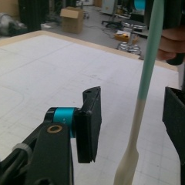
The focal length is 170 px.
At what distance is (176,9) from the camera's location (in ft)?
0.359

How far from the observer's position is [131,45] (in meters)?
2.372

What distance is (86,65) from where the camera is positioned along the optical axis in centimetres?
46.4

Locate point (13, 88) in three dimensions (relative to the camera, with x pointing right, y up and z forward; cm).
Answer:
(-15.1, 0.8, 34.8)

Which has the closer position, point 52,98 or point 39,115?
point 39,115

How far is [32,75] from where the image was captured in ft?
1.297

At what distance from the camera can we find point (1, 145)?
0.777 feet

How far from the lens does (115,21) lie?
4020 mm

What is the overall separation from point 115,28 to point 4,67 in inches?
143.14

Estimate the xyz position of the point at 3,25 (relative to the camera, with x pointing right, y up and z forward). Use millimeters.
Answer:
(-1107, 842, 2278)

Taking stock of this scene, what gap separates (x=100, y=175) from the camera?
20.6 centimetres

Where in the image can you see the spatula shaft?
[145, 84]

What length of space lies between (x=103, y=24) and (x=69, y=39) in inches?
141.64

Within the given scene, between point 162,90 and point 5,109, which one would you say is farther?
point 162,90

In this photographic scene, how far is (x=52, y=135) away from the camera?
66mm

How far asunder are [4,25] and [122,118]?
8.089ft

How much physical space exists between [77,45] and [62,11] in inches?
99.70

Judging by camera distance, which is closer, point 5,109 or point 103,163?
point 103,163
